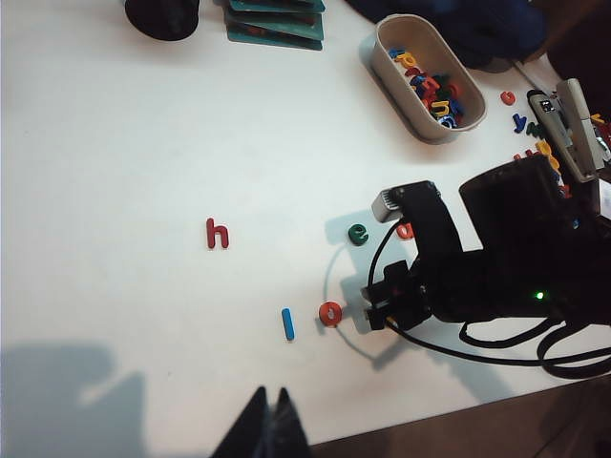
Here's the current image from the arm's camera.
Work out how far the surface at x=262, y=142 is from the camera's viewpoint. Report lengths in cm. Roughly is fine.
I'd estimate 51cm.
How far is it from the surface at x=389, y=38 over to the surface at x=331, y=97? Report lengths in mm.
Close to 139mm.
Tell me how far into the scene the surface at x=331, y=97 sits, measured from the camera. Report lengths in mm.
Depth: 576mm.
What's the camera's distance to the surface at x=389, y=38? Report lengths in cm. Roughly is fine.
Maybe 63cm.
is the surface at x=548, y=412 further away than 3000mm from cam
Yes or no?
no
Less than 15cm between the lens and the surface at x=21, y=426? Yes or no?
no
